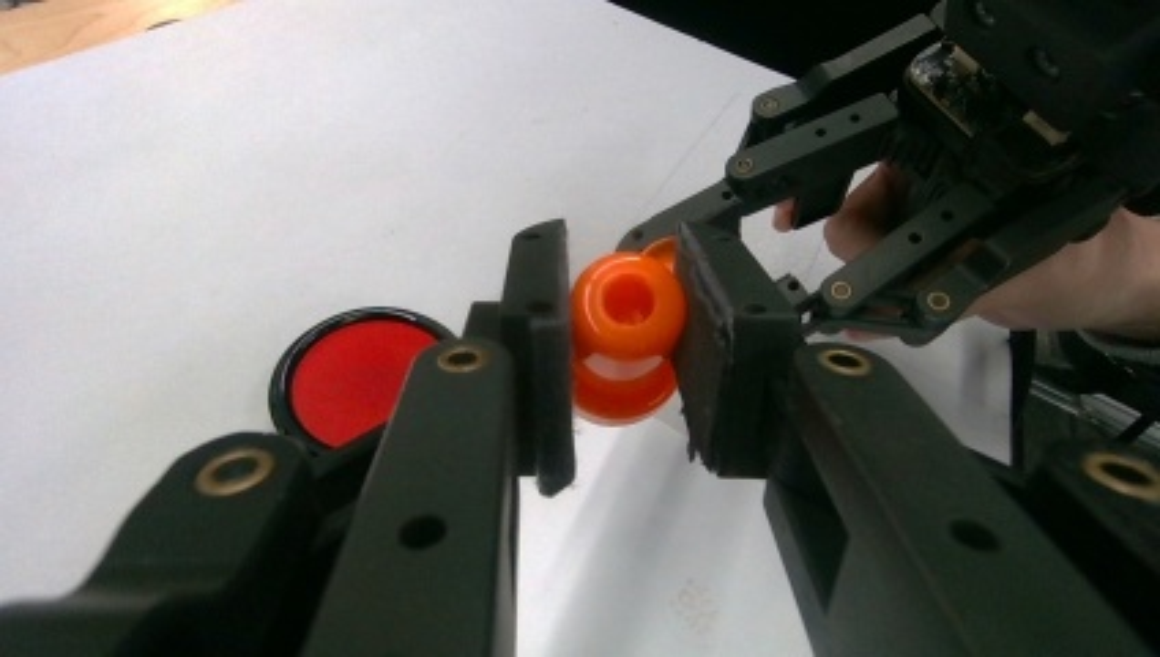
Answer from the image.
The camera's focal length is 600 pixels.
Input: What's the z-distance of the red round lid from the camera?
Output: About 204 millimeters from the camera.
